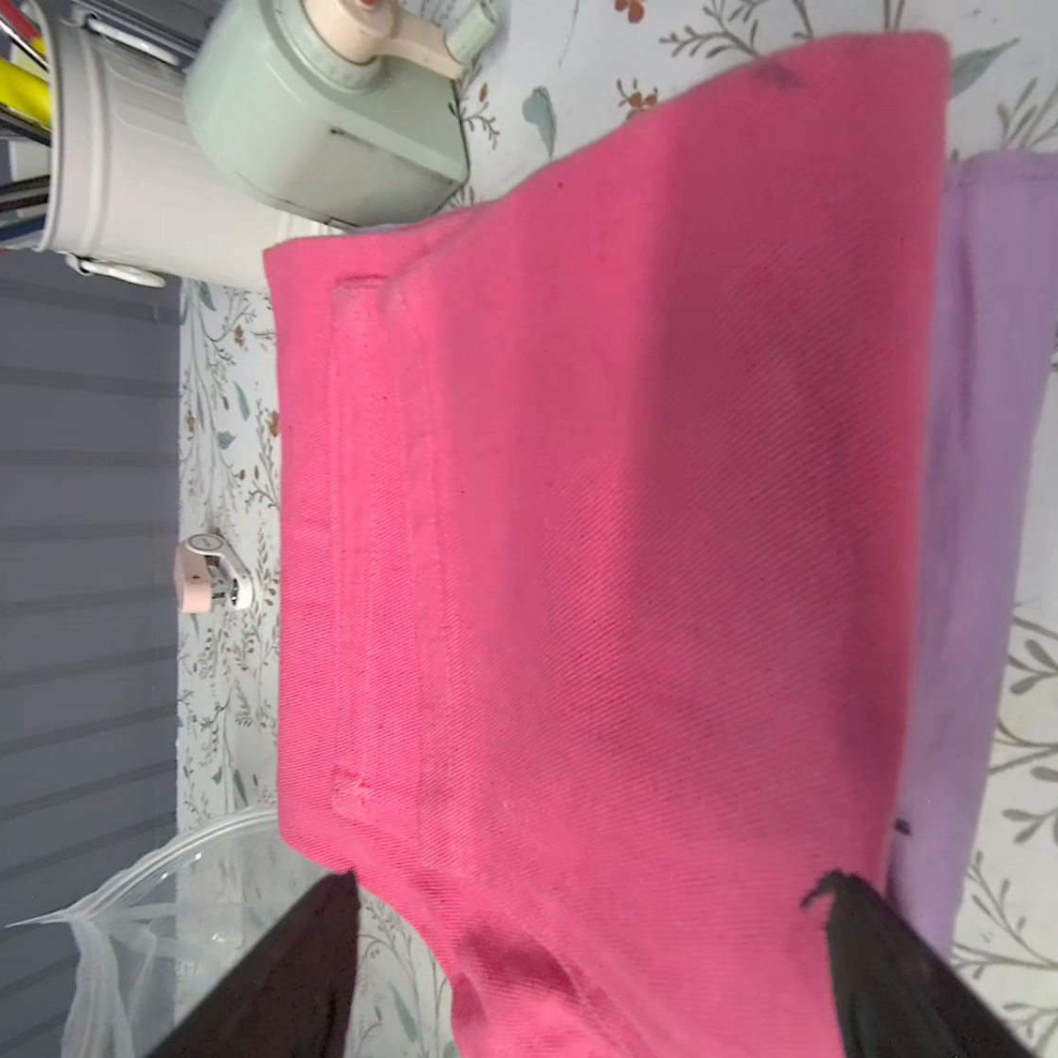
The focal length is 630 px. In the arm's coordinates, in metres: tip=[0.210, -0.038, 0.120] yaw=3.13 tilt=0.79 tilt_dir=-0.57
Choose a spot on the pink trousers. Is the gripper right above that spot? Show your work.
Pink trousers: pixel (603, 489)
Spot straight below the gripper: (763, 791)
Gap right in the image ≈ -0.040 m
Gap up in the image ≈ 0.060 m
Image right, in the arm's axes = (cos(yaw), sin(yaw)) = (cos(3.13), sin(3.13)) = (-1.000, 0.012)
Image up, in the arm's axes = (-sin(yaw), cos(yaw)) = (-0.012, -1.000)
Move = gap right × image right + gap up × image up = -0.040 × (-1.000, 0.012) + 0.060 × (-0.012, -1.000) = (0.039, -0.060) m
Goal = tip + move = (0.210, -0.038) + (0.039, -0.060) = (0.249, -0.098) m
Distance to move = √(0.039² + (-0.060)²) = 0.072 m
Lined up (within 0.02 m)? 0.072 ≥ 0.02, so no
